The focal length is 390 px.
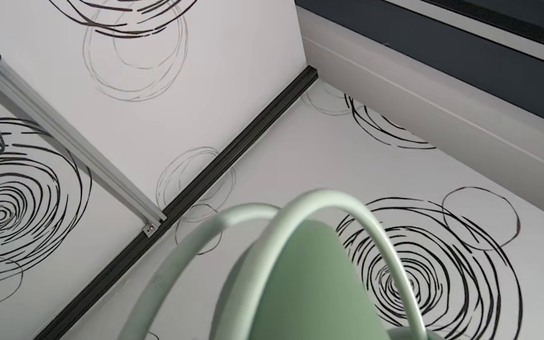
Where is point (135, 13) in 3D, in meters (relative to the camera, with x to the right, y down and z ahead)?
(-0.225, -0.240, 0.602)

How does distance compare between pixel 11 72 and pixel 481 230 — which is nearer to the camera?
pixel 11 72

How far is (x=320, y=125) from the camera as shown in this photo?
3.183 ft

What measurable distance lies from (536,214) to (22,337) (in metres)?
1.035

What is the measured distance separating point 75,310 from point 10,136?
17.60 inches

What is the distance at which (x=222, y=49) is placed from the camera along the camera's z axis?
2.558ft

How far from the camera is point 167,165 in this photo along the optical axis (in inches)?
33.54

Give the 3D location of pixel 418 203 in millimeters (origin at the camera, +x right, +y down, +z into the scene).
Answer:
(281, 58, 832)

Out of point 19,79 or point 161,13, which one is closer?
point 19,79

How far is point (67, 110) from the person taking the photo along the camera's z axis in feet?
1.993

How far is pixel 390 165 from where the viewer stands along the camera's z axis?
884 mm

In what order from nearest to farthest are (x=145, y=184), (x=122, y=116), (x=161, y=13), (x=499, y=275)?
(x=161, y=13) → (x=122, y=116) → (x=499, y=275) → (x=145, y=184)

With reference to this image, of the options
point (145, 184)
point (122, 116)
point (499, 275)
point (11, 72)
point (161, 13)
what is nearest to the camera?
point (11, 72)

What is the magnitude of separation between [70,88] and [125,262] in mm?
437

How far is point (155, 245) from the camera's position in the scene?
35.98 inches

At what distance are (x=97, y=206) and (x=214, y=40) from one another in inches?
15.51

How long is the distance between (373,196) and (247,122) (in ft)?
1.088

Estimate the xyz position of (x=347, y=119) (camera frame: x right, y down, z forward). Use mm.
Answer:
(171, -115, 962)

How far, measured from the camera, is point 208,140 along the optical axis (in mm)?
903

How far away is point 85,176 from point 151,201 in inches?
7.04

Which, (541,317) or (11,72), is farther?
(541,317)

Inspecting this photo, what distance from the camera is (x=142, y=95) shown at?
27.60 inches

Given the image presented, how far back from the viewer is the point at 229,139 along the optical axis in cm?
95.7
